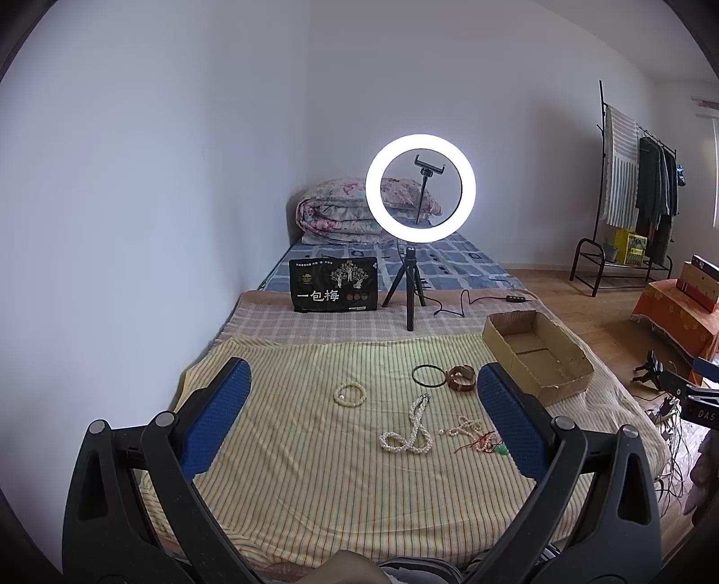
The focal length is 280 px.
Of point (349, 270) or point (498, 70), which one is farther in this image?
point (498, 70)

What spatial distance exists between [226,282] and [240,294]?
0.324 ft

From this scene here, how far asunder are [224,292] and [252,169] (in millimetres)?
432

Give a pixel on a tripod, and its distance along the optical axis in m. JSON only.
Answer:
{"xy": [410, 288], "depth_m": 0.680}

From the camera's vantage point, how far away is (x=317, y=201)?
129.2 centimetres

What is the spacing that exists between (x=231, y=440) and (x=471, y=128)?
2.024m

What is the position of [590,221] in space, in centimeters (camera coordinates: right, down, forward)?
(202.7, -55.2, 177.0)

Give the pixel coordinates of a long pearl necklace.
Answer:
[418,428]

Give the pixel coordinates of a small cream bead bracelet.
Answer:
(349,394)

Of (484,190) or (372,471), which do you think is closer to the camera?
(372,471)

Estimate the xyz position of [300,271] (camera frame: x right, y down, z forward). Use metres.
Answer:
(-0.157, -0.033, 0.713)

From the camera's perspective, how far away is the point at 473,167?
1685mm

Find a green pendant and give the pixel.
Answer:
(502, 450)

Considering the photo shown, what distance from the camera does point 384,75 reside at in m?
1.430

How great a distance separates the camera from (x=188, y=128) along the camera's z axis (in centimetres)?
42.8

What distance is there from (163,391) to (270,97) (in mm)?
1057

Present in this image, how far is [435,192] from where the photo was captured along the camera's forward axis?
177.2 cm

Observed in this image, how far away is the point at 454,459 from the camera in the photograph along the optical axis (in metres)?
0.333

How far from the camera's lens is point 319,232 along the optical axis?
1.356 metres

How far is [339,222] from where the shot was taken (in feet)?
4.445

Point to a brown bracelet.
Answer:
(462, 378)

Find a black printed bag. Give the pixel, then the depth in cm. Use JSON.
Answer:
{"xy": [335, 285], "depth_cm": 72.6}
